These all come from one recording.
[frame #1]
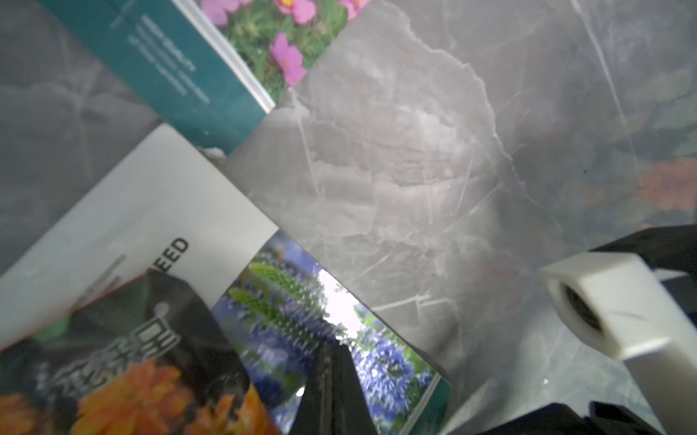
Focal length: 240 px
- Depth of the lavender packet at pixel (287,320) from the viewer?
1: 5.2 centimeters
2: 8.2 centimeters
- 2
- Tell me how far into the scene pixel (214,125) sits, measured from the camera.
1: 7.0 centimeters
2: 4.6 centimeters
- 1
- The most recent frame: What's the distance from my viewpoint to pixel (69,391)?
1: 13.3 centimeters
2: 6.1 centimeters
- 2
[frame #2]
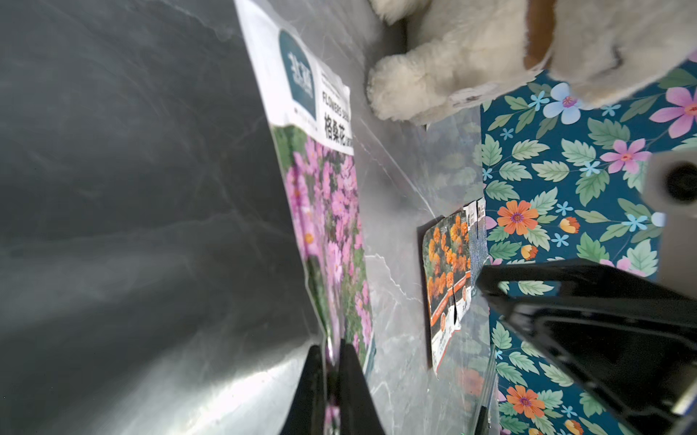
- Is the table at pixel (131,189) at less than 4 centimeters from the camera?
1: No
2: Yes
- 1
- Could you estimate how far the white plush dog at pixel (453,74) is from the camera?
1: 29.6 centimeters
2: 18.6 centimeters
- 2
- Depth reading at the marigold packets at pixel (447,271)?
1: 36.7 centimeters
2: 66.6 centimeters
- 1
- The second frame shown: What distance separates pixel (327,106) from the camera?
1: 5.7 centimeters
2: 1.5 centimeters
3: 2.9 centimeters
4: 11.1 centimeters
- 4
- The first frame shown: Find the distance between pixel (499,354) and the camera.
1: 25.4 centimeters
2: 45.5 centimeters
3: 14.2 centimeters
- 3
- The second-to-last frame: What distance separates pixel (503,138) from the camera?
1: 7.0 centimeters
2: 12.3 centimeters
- 2
